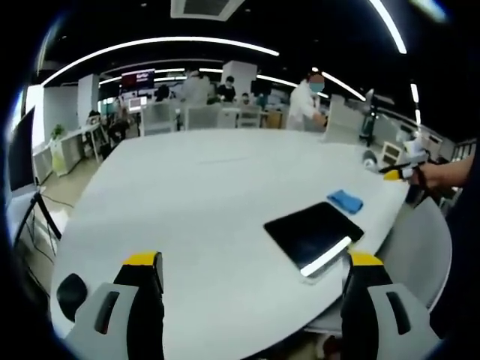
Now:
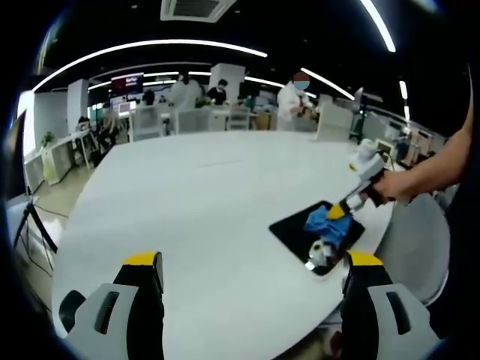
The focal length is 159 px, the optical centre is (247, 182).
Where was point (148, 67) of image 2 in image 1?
[160, 64]
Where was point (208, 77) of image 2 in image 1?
[220, 74]
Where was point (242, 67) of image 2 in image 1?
[254, 66]
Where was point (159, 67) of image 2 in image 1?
[170, 63]
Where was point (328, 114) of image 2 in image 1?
[337, 114]
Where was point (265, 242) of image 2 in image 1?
[261, 240]
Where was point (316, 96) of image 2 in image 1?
[328, 96]
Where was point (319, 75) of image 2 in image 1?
[332, 75]
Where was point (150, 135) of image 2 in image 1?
[161, 130]
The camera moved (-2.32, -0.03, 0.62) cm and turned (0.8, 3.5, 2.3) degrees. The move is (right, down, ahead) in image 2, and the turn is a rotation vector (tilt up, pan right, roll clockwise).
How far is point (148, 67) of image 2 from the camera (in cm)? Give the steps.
Same point in image 1: (160, 64)
Lens distortion: too large to triangulate
Depth: about 395.1 cm
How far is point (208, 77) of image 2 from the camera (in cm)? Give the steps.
Same point in image 1: (220, 74)
Lens distortion: too large to triangulate
Depth: about 560.8 cm
